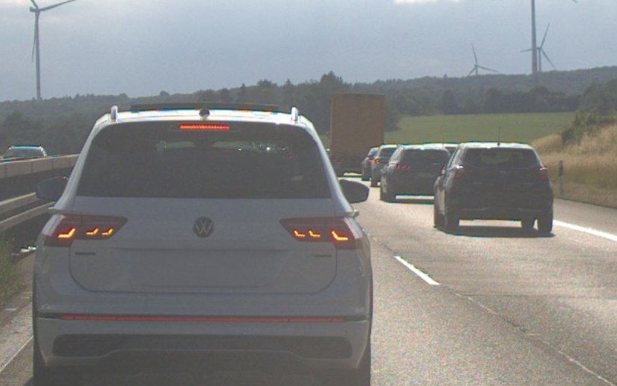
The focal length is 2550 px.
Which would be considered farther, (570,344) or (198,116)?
(570,344)

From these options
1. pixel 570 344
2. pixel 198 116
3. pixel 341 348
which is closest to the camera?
pixel 341 348

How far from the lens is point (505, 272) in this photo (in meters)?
28.5

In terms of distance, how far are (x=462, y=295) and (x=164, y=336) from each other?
11867 mm

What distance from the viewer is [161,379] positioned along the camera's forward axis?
1279 centimetres

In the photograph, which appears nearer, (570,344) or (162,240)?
(162,240)

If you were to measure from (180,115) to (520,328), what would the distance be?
6.36 metres

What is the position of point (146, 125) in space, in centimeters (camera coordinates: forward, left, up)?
(1325, 84, 35)

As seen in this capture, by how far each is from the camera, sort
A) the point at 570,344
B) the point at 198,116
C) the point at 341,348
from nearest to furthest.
the point at 341,348
the point at 198,116
the point at 570,344

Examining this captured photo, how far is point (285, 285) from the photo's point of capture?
1275cm

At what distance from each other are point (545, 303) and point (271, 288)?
11.1 meters

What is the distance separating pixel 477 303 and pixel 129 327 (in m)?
11.1

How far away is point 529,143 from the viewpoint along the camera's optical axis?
4081 centimetres

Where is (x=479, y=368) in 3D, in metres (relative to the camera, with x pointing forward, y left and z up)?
(17.31, -1.16, -1.18)

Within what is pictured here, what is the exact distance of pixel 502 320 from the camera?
21.3m

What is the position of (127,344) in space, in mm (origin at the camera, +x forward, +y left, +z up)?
(12676, 903, -749)

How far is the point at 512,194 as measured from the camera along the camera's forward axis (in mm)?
40591

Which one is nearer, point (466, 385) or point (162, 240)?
point (162, 240)

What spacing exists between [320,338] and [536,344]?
252 inches

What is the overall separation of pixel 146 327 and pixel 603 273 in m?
16.8

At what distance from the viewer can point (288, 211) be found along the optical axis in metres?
12.8

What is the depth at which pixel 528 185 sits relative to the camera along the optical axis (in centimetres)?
4069

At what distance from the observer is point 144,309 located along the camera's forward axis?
12.7m
